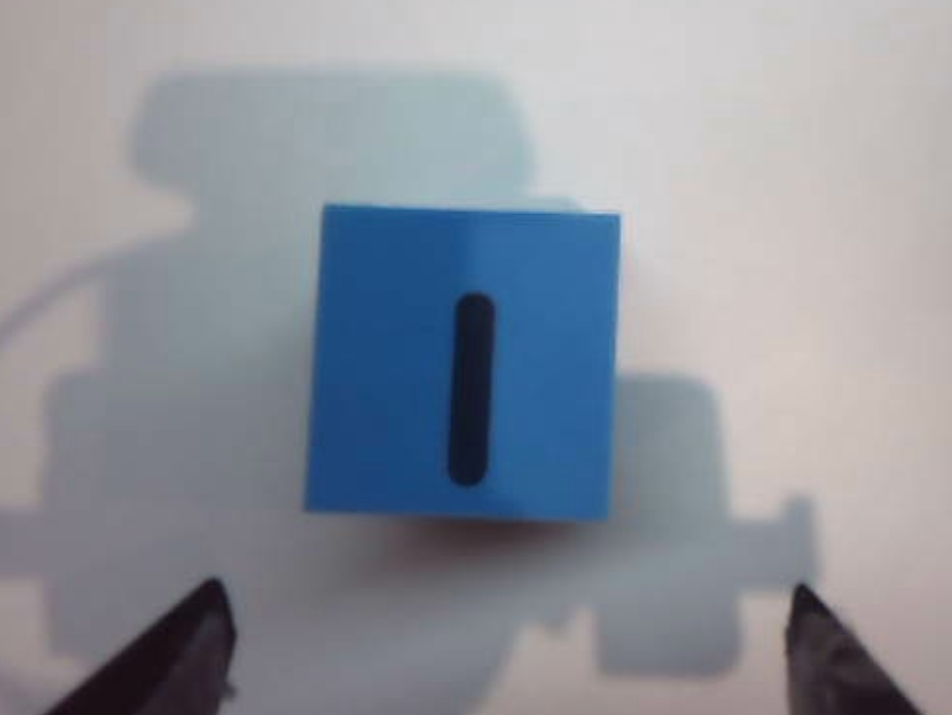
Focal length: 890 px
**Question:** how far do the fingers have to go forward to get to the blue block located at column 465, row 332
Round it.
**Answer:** The remaining forward travel before the fingers are even with the blue block located at column 465, row 332 is 2 inches.

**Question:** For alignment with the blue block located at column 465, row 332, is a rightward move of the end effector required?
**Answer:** No.

